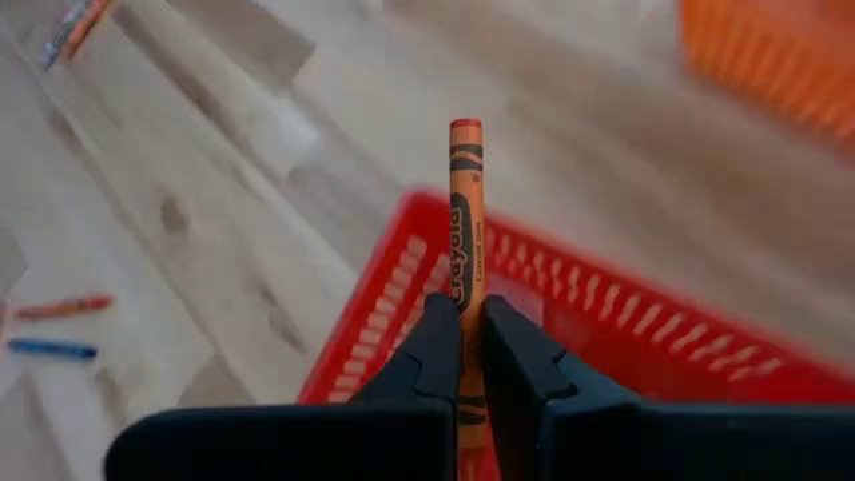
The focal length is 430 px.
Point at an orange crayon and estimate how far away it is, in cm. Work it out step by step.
Location: (468, 147)
Edge pixels: (468, 119), (468, 449)
Size in pixels = 449 − 119 = 330 px
Real size ≈ 7.4 cm
Depth = focal length × real size ÷ size in pixels = 430 × 7.4 ÷ 330 = 9.6 cm
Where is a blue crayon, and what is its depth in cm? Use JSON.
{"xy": [24, 346], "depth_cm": 31.2}
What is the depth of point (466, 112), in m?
0.234
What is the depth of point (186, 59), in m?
0.330
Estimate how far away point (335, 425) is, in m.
0.034
